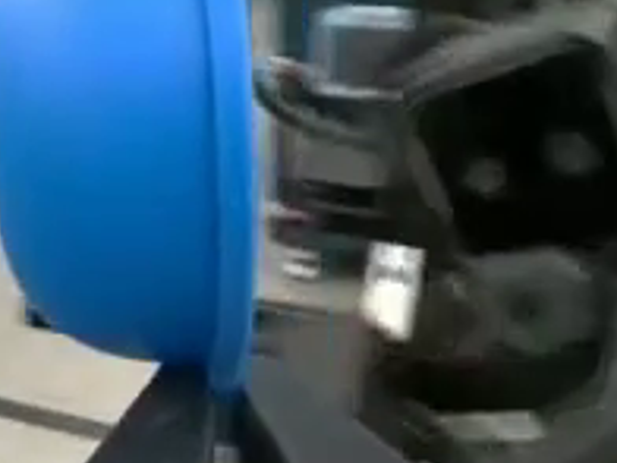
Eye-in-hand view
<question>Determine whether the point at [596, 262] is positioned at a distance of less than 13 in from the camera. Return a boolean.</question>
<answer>True</answer>
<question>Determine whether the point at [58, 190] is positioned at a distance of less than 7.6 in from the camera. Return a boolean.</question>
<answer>True</answer>
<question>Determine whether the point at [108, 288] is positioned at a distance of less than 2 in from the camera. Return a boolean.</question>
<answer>False</answer>
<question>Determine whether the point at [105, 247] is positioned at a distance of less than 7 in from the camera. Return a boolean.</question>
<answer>True</answer>
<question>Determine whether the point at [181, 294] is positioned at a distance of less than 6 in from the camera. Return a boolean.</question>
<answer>True</answer>
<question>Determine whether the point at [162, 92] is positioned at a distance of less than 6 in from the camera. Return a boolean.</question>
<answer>True</answer>
